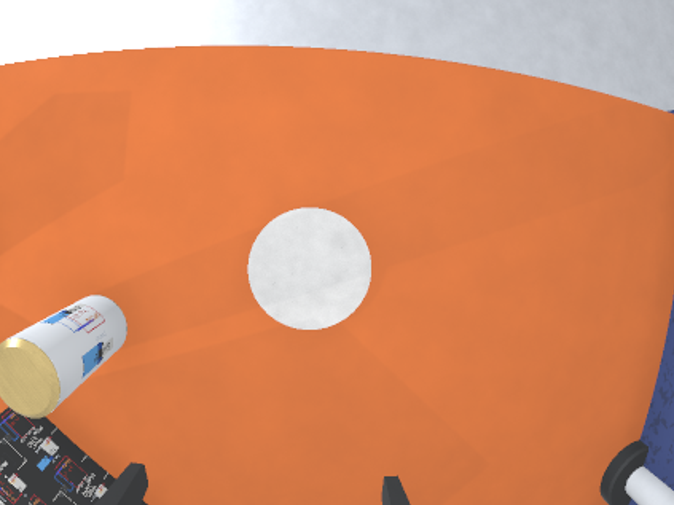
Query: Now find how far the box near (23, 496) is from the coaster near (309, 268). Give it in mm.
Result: 304 mm
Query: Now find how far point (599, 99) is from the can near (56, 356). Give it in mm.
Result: 487 mm
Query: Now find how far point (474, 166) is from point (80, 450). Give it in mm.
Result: 444 mm
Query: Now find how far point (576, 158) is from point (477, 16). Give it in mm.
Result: 884 mm
